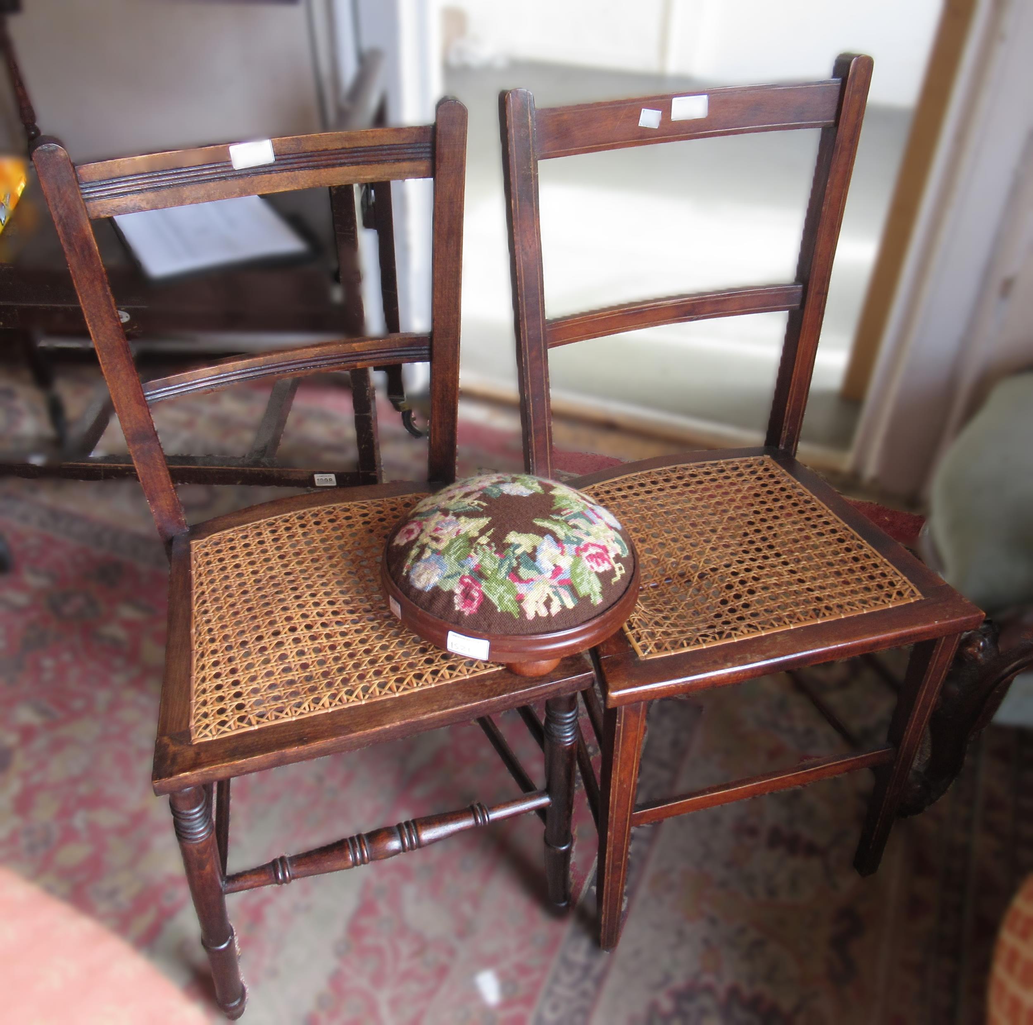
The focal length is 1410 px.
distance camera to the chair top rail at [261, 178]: 1.4 m
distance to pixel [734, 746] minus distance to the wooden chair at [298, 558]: 0.4 m
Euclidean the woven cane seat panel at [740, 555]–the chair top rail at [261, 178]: 0.6 m
